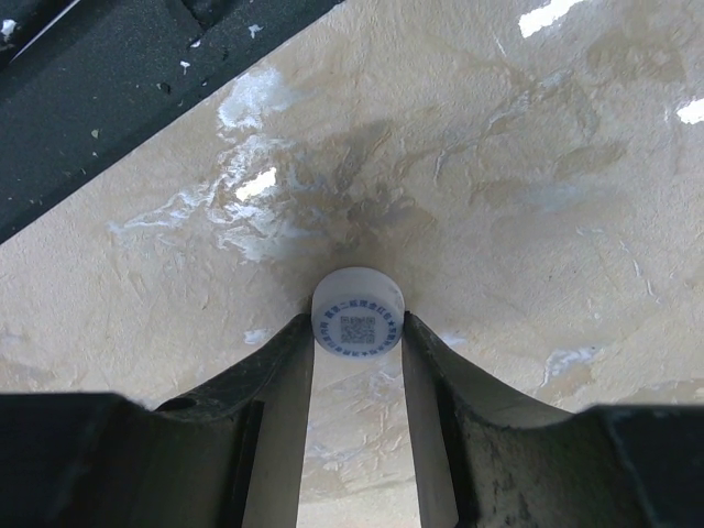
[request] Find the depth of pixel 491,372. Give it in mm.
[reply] 166
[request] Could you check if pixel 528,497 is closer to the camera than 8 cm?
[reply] yep
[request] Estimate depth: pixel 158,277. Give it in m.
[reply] 0.142
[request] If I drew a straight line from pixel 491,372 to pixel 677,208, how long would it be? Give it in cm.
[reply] 8.2
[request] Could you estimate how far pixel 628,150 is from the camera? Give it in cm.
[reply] 11.8
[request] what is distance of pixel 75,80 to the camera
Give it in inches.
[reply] 4.3
